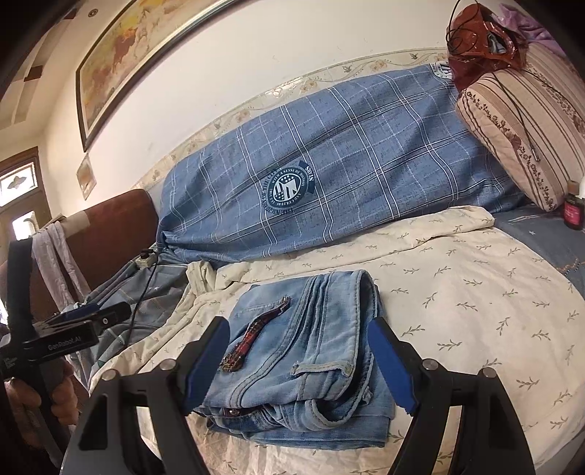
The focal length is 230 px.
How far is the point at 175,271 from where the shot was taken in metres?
0.634

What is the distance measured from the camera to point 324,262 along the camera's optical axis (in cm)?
46.3

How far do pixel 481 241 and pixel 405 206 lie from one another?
0.189m

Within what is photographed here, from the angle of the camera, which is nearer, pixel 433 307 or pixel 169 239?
pixel 433 307

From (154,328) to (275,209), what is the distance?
445 mm

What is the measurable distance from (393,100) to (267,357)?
2.088ft

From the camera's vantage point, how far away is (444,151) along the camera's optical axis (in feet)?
1.348

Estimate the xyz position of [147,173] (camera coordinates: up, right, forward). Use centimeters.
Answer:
(48.1, -84.9, 101.1)

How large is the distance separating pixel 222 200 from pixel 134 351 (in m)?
0.497

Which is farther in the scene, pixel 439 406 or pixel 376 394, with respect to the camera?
pixel 376 394

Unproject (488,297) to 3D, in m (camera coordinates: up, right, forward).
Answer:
(-0.048, 0.229, 0.193)

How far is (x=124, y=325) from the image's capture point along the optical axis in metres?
0.417

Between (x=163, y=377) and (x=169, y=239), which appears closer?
(x=163, y=377)

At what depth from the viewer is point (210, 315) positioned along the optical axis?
18.32 inches

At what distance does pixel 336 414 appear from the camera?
5.84 inches

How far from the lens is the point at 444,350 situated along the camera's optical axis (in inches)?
6.94

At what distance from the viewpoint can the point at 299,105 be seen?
1.800ft
